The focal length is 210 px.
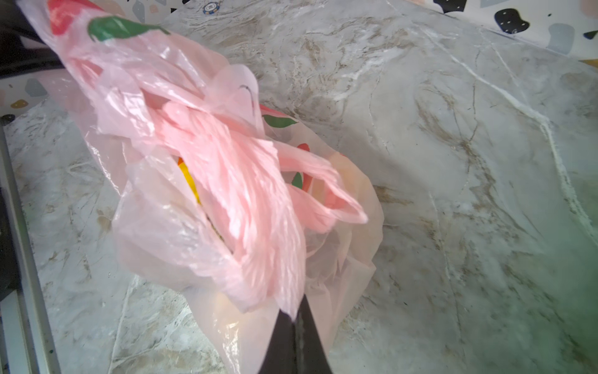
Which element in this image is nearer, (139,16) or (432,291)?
(432,291)

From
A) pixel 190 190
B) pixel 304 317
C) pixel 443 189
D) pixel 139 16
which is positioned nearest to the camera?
pixel 304 317

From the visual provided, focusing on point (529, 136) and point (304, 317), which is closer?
point (304, 317)

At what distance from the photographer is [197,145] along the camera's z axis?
0.096 meters

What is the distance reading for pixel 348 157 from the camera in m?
0.278

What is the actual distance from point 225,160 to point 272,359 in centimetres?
6.8

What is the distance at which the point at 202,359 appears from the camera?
0.213 meters

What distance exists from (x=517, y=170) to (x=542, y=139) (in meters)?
0.055

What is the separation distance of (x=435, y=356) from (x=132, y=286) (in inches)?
13.02

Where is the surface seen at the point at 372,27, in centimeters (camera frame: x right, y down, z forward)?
(13.8, -25.9, 37.0)

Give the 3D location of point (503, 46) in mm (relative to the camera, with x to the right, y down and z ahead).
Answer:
(312, -191, 312)

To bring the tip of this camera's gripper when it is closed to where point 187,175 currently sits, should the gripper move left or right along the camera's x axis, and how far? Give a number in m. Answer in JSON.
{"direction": "left", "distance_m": 0.052}

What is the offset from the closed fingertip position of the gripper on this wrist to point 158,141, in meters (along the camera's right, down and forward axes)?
(-0.066, -0.070, 0.010)

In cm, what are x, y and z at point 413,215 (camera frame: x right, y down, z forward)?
(13.5, 3.3, 23.7)

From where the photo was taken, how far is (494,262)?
0.681 feet

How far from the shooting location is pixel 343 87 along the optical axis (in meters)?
0.326

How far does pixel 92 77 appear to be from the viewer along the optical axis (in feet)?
0.365

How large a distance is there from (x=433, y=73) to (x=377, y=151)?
154 mm

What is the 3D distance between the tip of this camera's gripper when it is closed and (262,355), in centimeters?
9.8

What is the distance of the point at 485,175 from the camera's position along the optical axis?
0.241 m

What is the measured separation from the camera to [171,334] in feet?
0.744

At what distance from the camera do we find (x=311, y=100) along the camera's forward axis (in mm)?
325

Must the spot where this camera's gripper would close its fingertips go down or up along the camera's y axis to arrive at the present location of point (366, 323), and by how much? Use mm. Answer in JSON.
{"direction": "down", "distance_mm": 77}

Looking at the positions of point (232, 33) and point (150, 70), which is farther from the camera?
point (232, 33)

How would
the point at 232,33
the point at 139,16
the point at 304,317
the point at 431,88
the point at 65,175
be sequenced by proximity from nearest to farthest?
the point at 304,317
the point at 431,88
the point at 65,175
the point at 232,33
the point at 139,16

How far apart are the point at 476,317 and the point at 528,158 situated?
0.183 m

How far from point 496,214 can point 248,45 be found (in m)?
0.450
